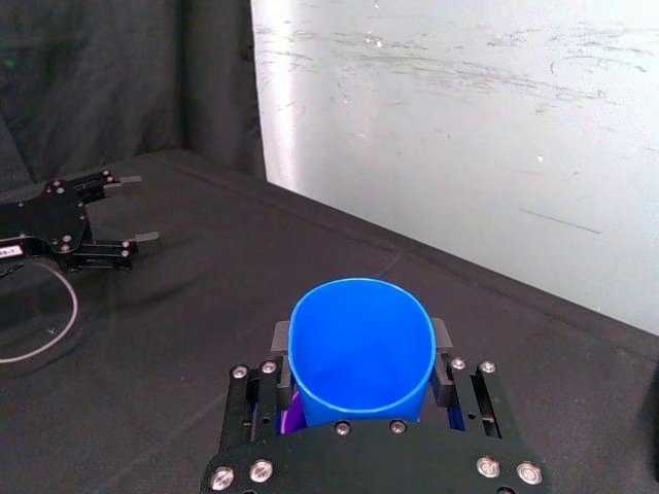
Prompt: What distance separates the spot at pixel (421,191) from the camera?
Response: 30.8 in

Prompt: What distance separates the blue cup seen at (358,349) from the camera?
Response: 7.9 in

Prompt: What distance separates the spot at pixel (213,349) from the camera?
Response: 13.8 in

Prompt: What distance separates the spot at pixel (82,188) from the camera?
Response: 14.1 in

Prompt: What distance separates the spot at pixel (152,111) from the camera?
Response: 30.0 in

